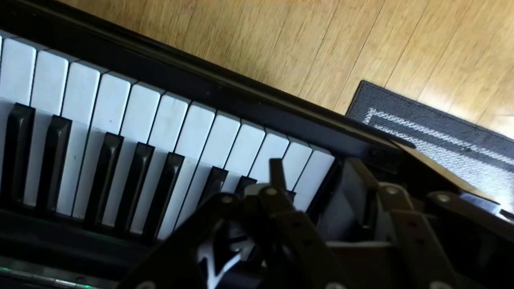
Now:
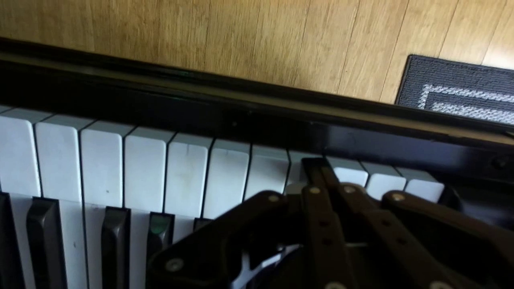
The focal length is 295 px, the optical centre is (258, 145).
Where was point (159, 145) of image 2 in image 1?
[155, 95]
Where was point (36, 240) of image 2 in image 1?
[50, 145]
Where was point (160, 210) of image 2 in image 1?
[145, 142]
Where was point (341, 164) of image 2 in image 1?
[273, 132]
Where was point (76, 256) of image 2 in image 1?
[73, 166]
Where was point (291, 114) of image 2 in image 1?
[247, 94]
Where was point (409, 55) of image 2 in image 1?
[362, 80]
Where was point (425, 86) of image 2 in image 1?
[370, 109]
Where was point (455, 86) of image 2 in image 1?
[394, 115]
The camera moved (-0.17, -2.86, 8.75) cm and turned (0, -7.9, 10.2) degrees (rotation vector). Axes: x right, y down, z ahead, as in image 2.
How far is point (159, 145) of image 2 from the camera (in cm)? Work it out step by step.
Same point in image 1: (155, 95)
Lens distortion: small
With the camera's turn undone = (155, 95) rotated by (0, 7.9, -10.2) degrees = (192, 112)
Disparity in x = 192 - 159 = 33 px
Pixels from centre = 192 - 258 = -66 px
Depth = (focal length * move right - pixels from centre * move ahead) / disparity = (295 * (-0.17) - (-66) * 8.75) / 33 = (-50.15 - (-577.5)) / 33 = 527.35 / 33 = 16.0 cm
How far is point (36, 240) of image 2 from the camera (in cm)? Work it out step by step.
Same point in image 1: (50, 145)
Lens distortion: small
With the camera's turn undone = (50, 145) rotated by (0, 7.9, -10.2) degrees = (109, 175)
Disparity in x = 109 - 36 = 73 px
Pixels from centre = 109 - 258 = -149 px
Depth = (focal length * move right - pixels from centre * move ahead) / disparity = (295 * (-0.17) - (-149) * 8.75) / 73 = (-50.15 - (-1303.75)) / 73 = 1253.6 / 73 = 17.2 cm
